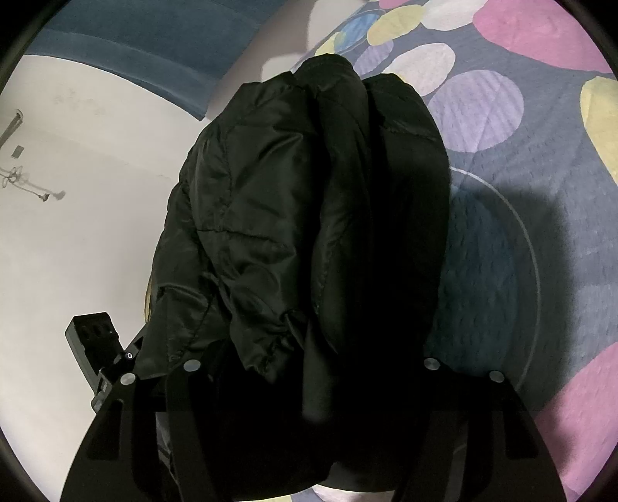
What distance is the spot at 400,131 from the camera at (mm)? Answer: The spot at 400,131 sits about 111 mm away.
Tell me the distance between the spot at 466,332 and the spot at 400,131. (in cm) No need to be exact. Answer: I get 11 cm.
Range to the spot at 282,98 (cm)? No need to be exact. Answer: Maybe 11 cm.
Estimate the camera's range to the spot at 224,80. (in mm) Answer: 597 mm from the camera.
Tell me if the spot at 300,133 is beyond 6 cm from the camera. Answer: yes
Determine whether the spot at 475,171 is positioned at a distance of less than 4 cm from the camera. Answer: no
